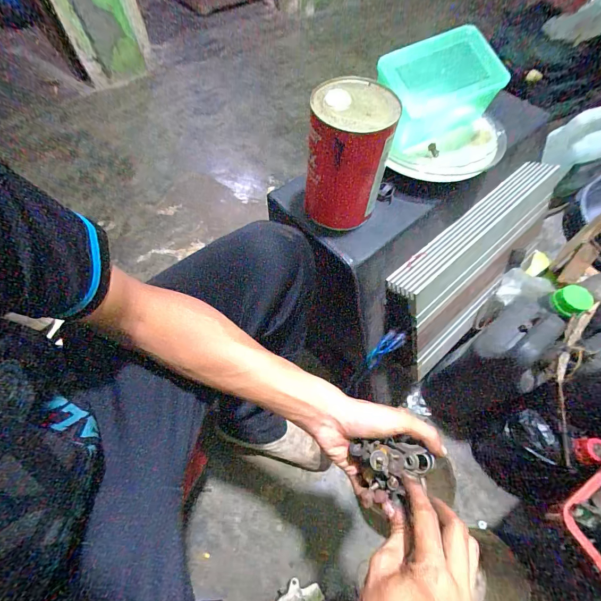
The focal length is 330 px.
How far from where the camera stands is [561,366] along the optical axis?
49.0 cm

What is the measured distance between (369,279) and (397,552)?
31.3 cm

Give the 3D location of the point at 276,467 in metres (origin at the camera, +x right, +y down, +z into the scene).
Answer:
(-0.049, 0.340, 0.658)

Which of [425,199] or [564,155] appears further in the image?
[564,155]

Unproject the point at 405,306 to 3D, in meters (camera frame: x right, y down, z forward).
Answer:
(0.156, 0.009, 0.483)

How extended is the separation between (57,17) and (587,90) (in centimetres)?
192.7

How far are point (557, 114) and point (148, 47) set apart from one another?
63.00 inches

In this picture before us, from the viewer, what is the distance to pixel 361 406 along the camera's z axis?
0.330m

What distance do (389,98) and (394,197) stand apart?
15.2 cm

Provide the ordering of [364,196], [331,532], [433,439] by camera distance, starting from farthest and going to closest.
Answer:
[331,532]
[364,196]
[433,439]

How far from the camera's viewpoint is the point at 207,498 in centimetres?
62.6

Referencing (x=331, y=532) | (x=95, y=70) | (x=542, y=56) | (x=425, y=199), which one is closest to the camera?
(x=425, y=199)

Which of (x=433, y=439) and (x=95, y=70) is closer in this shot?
(x=433, y=439)

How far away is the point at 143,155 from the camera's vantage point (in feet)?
3.984

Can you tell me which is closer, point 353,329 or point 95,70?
point 353,329

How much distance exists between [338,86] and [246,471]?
0.666 meters

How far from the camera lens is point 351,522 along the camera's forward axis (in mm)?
607

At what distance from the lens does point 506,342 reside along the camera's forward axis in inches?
19.98

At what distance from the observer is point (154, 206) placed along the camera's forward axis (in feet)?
3.346

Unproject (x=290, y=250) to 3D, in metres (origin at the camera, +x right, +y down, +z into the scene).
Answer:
(-0.013, -0.067, 0.432)

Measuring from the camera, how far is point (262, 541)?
0.602 metres

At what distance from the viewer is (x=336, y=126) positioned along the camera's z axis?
13.19 inches

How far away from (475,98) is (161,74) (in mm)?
1374
